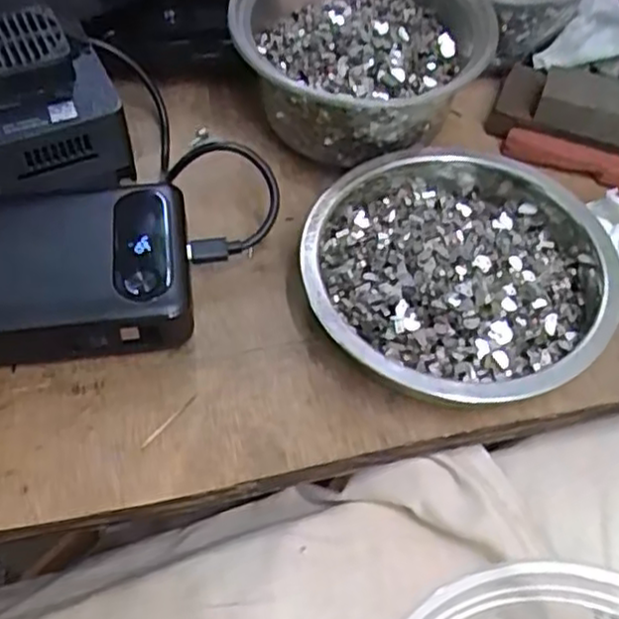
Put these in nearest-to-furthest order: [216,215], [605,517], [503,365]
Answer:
1. [503,365]
2. [605,517]
3. [216,215]

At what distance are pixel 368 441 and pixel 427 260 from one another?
0.073 metres

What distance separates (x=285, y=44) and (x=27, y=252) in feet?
0.469

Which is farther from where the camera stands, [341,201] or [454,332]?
[341,201]

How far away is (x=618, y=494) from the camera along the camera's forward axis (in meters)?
0.309

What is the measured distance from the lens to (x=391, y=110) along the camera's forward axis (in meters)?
0.305

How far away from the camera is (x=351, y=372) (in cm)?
29.4

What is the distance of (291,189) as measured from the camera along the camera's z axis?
343 mm

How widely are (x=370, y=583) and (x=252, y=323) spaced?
0.111m

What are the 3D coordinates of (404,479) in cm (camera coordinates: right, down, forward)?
(3.8, 6.8, 29.4)

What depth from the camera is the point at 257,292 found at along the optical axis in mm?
316

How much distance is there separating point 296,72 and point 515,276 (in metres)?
0.126

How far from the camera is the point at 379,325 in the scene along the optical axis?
278 millimetres

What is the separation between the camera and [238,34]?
1.024 feet

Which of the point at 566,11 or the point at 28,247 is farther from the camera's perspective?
the point at 566,11

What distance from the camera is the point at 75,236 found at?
0.296 m

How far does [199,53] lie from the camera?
0.379 m

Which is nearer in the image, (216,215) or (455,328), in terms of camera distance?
(455,328)

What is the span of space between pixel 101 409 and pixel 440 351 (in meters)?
0.130

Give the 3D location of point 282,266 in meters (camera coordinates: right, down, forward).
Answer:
(-0.012, -0.019, 0.323)

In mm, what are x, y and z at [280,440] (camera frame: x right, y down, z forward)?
(-11, 49, 273)

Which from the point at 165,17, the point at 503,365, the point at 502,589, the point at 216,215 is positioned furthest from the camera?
the point at 165,17

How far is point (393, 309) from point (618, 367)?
9.5 centimetres
